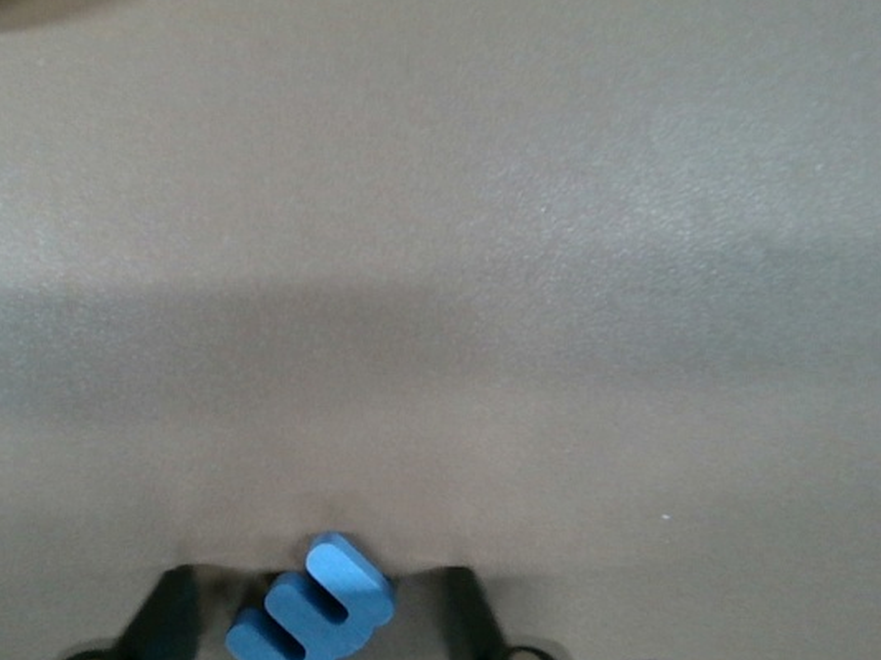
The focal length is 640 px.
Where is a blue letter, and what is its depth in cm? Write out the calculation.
Position in the image: (310, 617)
Edges: (274, 580), (347, 656)
Span in the image = sqrt((347 - 274)^2 + (656 - 580)^2) = 105 px
Physical span: about 2.4 cm
Distance = focal length * physical span / span in the image = 640 * 2.4 / 105 = 14.6 cm
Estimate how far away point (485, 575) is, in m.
0.150
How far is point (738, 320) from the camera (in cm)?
14.1
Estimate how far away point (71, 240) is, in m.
0.145
